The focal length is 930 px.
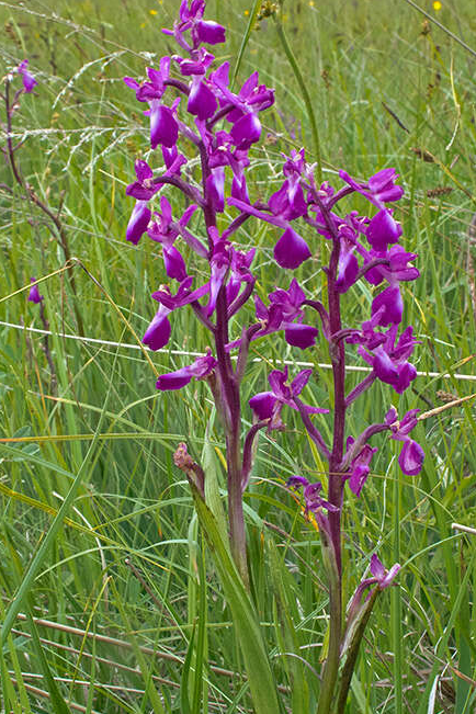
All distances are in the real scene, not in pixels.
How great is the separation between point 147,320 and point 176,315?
0.08 m

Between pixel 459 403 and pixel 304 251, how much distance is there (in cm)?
43

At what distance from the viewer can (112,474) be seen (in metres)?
1.65

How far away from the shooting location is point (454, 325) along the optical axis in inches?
75.6

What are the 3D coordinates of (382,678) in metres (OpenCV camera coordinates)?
(0.19, 0.42, 1.19)

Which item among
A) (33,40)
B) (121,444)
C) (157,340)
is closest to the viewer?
(157,340)

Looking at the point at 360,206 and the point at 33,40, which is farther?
the point at 33,40

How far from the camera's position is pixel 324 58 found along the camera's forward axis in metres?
3.97

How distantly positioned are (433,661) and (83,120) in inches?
83.6

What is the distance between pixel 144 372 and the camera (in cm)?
184

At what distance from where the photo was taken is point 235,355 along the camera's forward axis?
5.94 ft

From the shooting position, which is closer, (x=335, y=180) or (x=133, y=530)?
(x=133, y=530)

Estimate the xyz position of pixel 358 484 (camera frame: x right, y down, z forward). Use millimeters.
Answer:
(111, 117, 850)

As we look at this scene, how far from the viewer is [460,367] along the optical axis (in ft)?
5.35

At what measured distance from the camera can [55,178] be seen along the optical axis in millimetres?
2963

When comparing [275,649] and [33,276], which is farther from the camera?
[33,276]

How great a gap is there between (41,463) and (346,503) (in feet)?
1.44

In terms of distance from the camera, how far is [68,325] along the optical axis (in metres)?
1.84

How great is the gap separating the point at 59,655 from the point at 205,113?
2.44 ft

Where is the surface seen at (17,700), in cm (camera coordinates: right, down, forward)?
(-23, 35, 93)

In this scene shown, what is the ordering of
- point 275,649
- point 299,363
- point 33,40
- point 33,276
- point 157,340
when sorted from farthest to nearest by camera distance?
point 33,40 > point 33,276 > point 299,363 > point 275,649 > point 157,340

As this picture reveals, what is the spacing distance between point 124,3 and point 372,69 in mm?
1082

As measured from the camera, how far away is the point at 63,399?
138 centimetres
